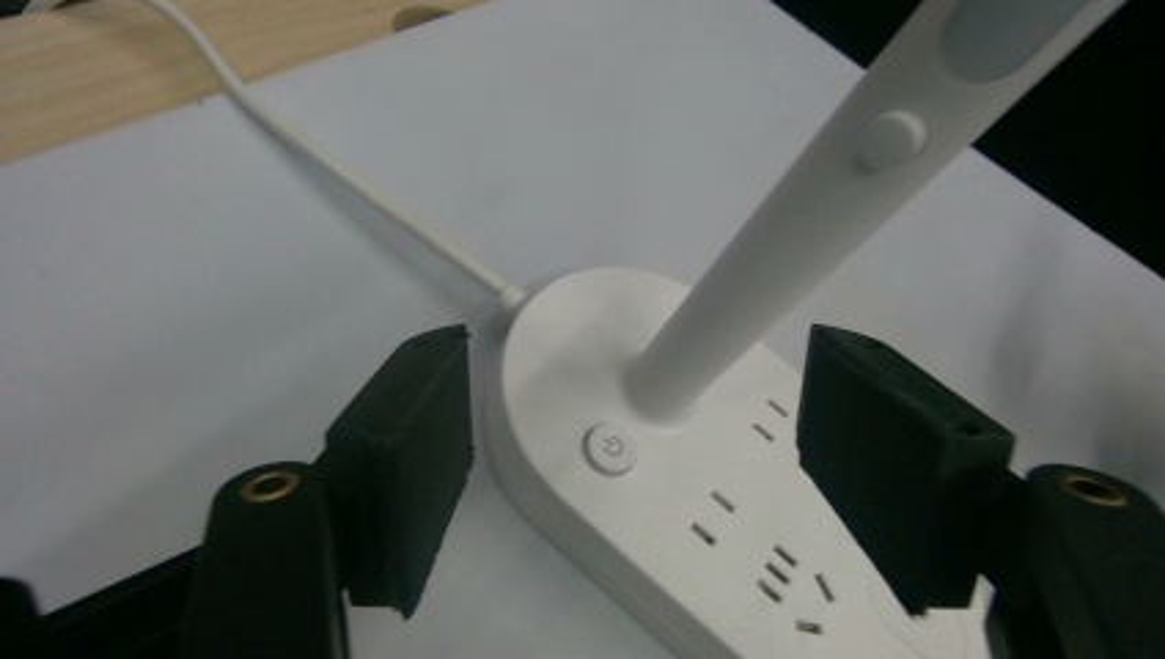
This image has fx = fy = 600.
Question: I'm curious how wide the round power button is. Answer in millimeters.
Answer: 16 mm

Question: How far off is the round power button from whoever took this picture? Answer in millimeters.
Answer: 174 mm

